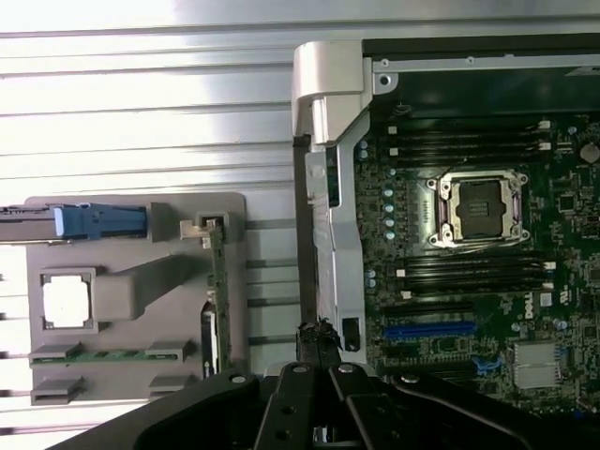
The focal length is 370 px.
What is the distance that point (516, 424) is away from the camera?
0.262 ft

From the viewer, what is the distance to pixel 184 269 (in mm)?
371

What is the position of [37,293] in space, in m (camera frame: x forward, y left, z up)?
(0.365, 0.262, -0.065)

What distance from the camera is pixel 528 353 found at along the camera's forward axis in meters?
0.362

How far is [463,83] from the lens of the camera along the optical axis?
0.247m

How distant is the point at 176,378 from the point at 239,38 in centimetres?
34.5

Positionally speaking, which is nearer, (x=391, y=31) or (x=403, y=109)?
(x=403, y=109)

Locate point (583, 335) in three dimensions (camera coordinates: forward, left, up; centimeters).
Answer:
(37.1, -28.9, -10.8)

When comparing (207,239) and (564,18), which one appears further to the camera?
(564,18)

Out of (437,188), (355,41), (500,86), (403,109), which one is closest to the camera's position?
(355,41)

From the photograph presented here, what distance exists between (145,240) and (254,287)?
115 mm

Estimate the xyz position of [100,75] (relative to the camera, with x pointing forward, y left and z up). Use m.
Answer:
(0.369, 0.200, 0.155)

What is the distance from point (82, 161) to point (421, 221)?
34.5cm

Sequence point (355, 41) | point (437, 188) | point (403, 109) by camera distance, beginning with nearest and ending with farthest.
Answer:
point (355, 41) → point (403, 109) → point (437, 188)

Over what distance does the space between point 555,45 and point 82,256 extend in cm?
41.9

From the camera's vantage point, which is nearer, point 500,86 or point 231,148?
point 500,86

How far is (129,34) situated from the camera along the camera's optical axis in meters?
0.367

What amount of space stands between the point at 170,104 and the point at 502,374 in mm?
433

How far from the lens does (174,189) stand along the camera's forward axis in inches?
14.79

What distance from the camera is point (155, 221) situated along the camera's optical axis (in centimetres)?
33.9

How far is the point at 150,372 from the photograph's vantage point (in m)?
0.373

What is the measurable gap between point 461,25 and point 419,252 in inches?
9.22

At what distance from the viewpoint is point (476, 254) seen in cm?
36.3
